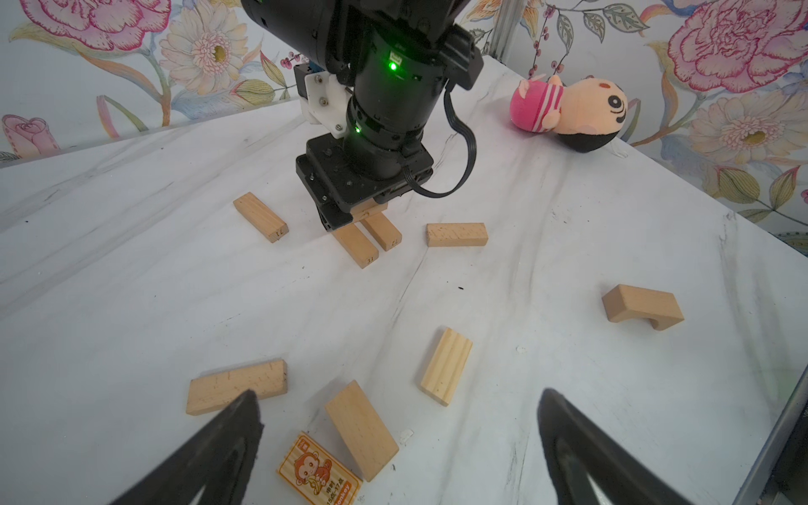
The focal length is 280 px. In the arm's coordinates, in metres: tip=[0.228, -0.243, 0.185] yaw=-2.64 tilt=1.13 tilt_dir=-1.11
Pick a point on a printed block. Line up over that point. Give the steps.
Printed block: at (318, 474)
Spot straight below the gripper: (382, 449)
Offset right in the picture ≈ -0.046 m
Offset up in the picture ≈ -0.013 m
Picture right, in the arm's axes = (cos(yaw), sin(yaw)) = (cos(-2.64), sin(-2.64)) = (-0.877, -0.481)
Picture up, in the arm's axes = (-sin(yaw), cos(yaw)) = (0.481, -0.877)
Move = offset right * picture right + offset up * picture up = -0.046 * (-0.877, -0.481) + (-0.013) * (0.481, -0.877) = (0.034, 0.034) m
Goal = tip + move = (0.228, -0.243) + (0.034, 0.034) = (0.262, -0.209) m
Distance to move = sqrt(0.034^2 + 0.034^2) = 0.048 m
Lined up before moving (within 0.02 m)? 0.048 >= 0.02, so no
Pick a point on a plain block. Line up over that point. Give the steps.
Plain block: at (361, 431)
Spot straight below the gripper: (382, 449)
Offset right in the picture ≈ -0.016 m
Offset up in the picture ≈ 0.011 m
Picture right, in the arm's axes = (cos(yaw), sin(yaw)) = (cos(-2.64), sin(-2.64)) = (-0.877, -0.481)
Picture up, in the arm's axes = (-sin(yaw), cos(yaw)) = (0.481, -0.877)
Move = offset right * picture right + offset up * picture up = -0.016 * (-0.877, -0.481) + 0.011 * (0.481, -0.877) = (0.019, -0.002) m
Goal = tip + move = (0.228, -0.243) + (0.019, -0.002) = (0.247, -0.245) m
Distance to move = sqrt(0.019^2 + (-0.002)^2) = 0.019 m
Lined up before moving (within 0.02 m)? 0.019 < 0.02, so yes
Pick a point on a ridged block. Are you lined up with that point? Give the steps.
Ridged block: at (446, 365)
Spot straight below the gripper: (382, 449)
Offset right in the picture ≈ 0.059 m
Offset up in the picture ≈ 0.061 m
Picture right, in the arm's axes = (cos(yaw), sin(yaw)) = (cos(-2.64), sin(-2.64)) = (-0.877, -0.481)
Picture up, in the arm's axes = (-sin(yaw), cos(yaw)) = (0.481, -0.877)
Move = offset right * picture right + offset up * picture up = 0.059 * (-0.877, -0.481) + 0.061 * (0.481, -0.877) = (-0.022, -0.082) m
Goal = tip + move = (0.228, -0.243) + (-0.022, -0.082) = (0.206, -0.325) m
Distance to move = sqrt((-0.022)^2 + (-0.082)^2) = 0.085 m
Lined up (within 0.02 m)? 0.085 >= 0.02, so no
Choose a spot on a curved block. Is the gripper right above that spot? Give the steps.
Curved block: at (642, 306)
Spot straight below the gripper: (382, 449)
Offset right in the picture ≈ 0.268 m
Offset up in the picture ≈ 0.114 m
Picture right, in the arm's axes = (cos(yaw), sin(yaw)) = (cos(-2.64), sin(-2.64)) = (-0.877, -0.481)
Picture up, in the arm's axes = (-sin(yaw), cos(yaw)) = (0.481, -0.877)
Move = offset right * picture right + offset up * picture up = 0.268 * (-0.877, -0.481) + 0.114 * (0.481, -0.877) = (-0.180, -0.229) m
Goal = tip + move = (0.228, -0.243) + (-0.180, -0.229) = (0.048, -0.472) m
Distance to move = sqrt((-0.180)^2 + (-0.229)^2) = 0.291 m
Lined up (within 0.02 m)? 0.291 >= 0.02, so no
